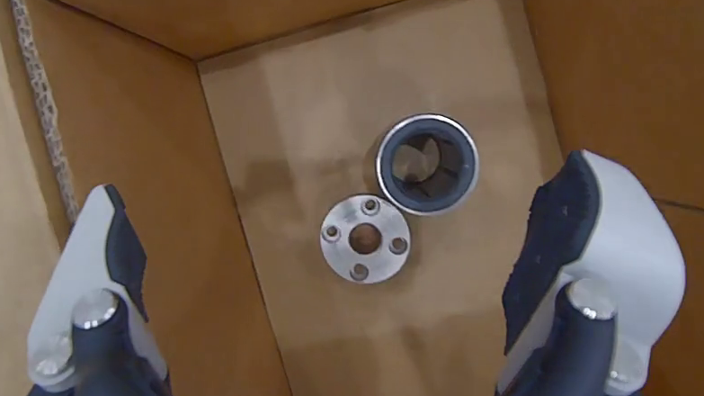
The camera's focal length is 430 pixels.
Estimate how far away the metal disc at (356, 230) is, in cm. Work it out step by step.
True size ≈ 5.6 cm
Endpoints: (333, 207), (397, 271)
Size in the image = √((397 − 333)² + (271 − 207)²) = 91 px
Depth = focal length × true size / size in the image = 430 × 5.6 / 91 = 26.5 cm
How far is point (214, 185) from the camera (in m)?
0.263
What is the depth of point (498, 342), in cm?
28.8
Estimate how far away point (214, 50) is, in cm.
27.5
